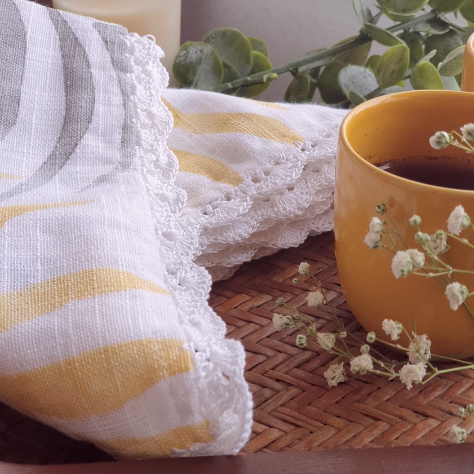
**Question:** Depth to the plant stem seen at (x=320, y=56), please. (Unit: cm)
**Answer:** 51.0 cm.

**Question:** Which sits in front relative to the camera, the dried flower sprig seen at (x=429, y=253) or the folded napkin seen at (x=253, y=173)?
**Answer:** The dried flower sprig.

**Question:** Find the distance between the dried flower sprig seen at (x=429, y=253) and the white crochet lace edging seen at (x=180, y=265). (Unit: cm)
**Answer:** 8.9 cm.

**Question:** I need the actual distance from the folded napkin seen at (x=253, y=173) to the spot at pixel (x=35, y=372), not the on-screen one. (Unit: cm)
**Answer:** 13.5 cm.

